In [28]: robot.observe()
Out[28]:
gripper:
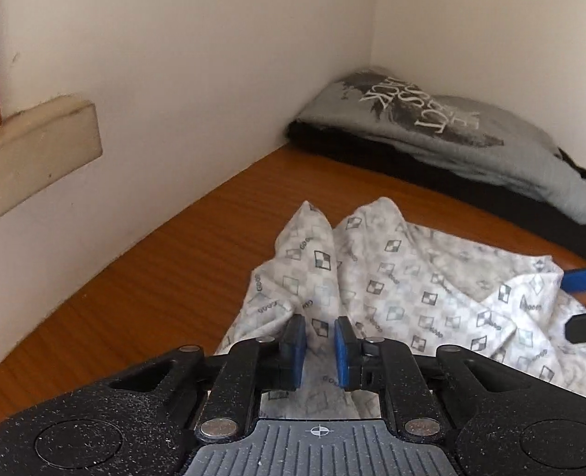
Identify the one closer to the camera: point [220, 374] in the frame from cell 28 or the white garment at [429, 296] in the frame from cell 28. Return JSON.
{"result": "point [220, 374] in the frame from cell 28"}
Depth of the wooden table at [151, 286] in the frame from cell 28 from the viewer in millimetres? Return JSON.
{"result_mm": 202}
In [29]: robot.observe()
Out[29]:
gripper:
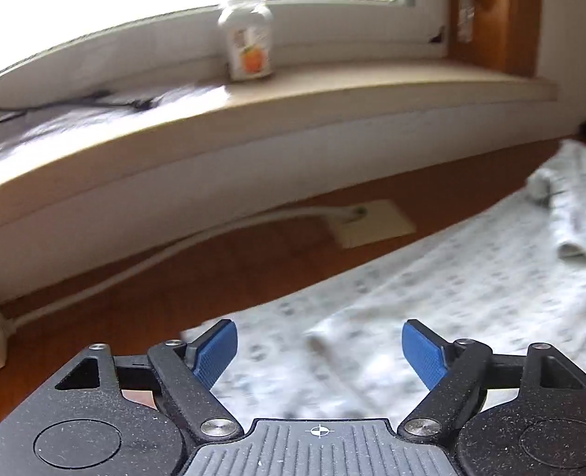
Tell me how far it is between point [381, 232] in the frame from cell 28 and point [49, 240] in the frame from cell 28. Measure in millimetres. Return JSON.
{"result_mm": 204}
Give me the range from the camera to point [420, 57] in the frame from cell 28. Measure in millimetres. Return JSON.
{"result_mm": 516}
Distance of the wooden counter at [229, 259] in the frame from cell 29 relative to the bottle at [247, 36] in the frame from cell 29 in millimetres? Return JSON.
{"result_mm": 190}
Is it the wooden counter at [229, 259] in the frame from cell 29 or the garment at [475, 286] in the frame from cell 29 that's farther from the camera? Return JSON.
{"result": "wooden counter"}
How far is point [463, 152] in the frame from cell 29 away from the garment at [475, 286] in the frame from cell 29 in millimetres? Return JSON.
{"result_mm": 250}
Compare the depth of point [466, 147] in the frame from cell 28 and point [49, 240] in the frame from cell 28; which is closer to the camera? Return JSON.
{"result": "point [49, 240] in the frame from cell 28"}
